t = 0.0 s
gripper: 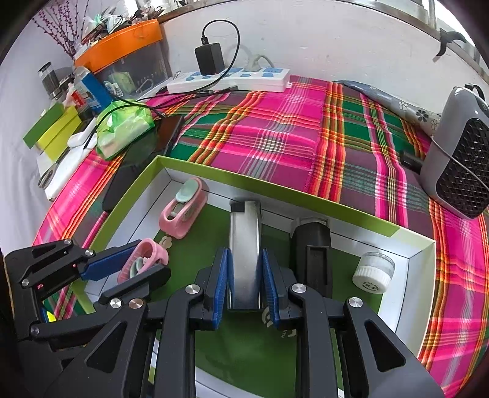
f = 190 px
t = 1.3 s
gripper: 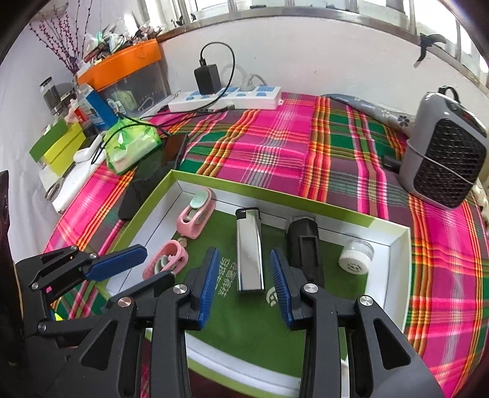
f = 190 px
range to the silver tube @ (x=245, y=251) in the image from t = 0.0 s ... 12 cm
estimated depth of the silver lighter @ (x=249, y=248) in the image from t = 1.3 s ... 15 cm
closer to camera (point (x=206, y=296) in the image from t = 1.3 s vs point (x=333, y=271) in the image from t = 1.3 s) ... point (x=206, y=296) in the image from t = 1.3 s
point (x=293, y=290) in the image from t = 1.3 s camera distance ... 8 cm
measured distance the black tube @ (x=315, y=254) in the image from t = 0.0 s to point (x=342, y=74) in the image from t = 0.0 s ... 38 cm
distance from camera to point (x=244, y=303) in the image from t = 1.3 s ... 13 cm
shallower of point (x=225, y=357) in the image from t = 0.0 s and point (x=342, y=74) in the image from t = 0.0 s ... point (x=225, y=357) in the image from t = 0.0 s
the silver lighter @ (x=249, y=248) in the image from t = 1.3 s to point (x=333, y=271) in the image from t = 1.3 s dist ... 7 cm
